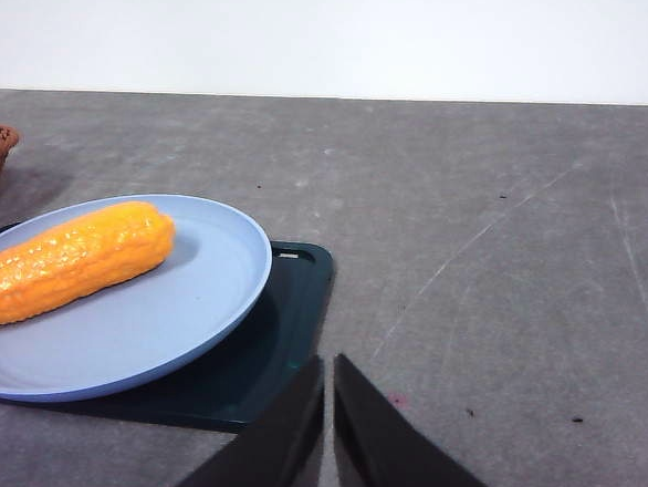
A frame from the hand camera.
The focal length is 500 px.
The camera is separated from pixel column 542, row 344 by 295mm.
Pixel column 364, row 72 sits 683mm from the camera.
Measured from the camera, pixel column 103, row 45 sits behind pixel column 582, row 333 by 408mm.
